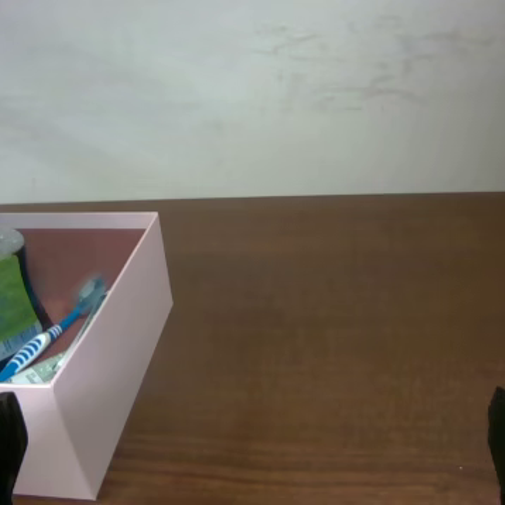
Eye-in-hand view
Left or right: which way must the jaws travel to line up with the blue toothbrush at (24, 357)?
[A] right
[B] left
B
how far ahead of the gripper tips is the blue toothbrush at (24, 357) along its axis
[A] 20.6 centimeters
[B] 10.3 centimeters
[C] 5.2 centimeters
A
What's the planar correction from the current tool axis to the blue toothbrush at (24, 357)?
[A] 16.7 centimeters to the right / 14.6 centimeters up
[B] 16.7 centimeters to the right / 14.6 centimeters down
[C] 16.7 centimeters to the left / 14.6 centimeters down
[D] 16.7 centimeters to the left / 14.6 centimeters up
C
